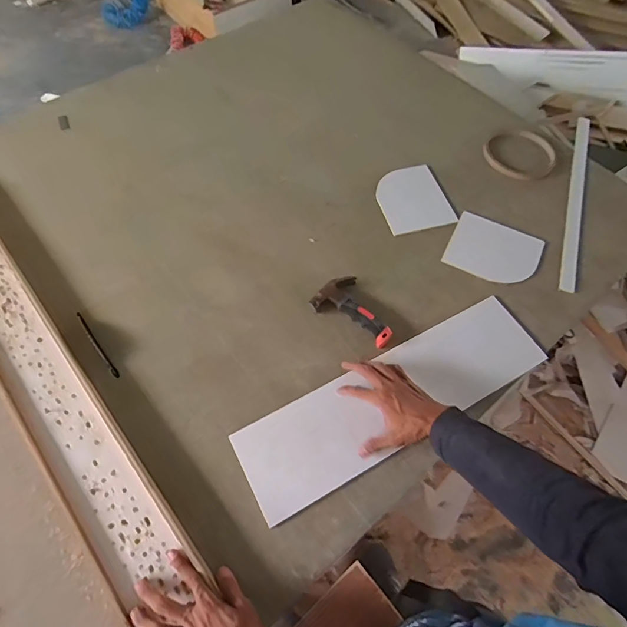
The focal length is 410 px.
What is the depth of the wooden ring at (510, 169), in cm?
97.9
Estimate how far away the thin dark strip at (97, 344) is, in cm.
73.5
